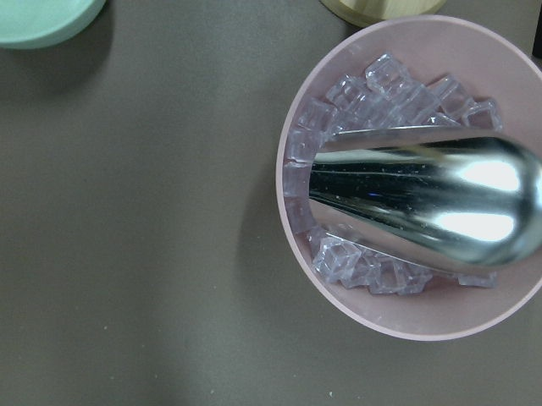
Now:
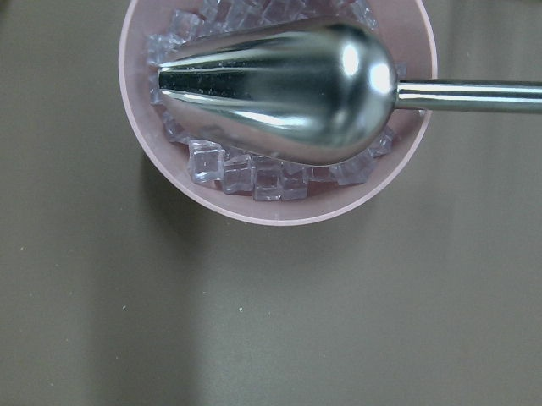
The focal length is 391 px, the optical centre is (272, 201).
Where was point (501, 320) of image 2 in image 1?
out of view
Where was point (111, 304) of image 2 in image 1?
[199, 388]
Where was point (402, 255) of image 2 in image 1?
[488, 339]
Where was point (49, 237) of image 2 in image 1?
[137, 315]
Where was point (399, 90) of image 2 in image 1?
out of view
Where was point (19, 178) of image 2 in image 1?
[107, 251]
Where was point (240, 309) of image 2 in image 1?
[330, 394]
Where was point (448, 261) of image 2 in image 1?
[528, 346]
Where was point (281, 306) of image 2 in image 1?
[371, 391]
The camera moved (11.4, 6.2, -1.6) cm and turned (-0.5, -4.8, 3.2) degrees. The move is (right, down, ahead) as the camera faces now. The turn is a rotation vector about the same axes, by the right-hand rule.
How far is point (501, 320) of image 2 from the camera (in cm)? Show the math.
Same point in image 1: out of view, so can't triangulate
Estimated depth ≈ 35.9 cm
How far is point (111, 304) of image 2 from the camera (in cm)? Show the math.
Same point in image 1: (199, 388)
Lens distortion: small
Without the rotation = (199, 388) rotated by (0.5, 4.8, -3.2) degrees = (243, 385)
Shift in x = 243 - 111 = 132 px
Pixels from centre = 243 - 272 = -29 px
Depth = (focal length * move right - pixels from centre * move ahead) / shift = (391 * 11.4 - (-29) * (-1.6)) / 132 = (4457.4 - 46.4) / 132 = 4411 / 132 = 33.4 cm
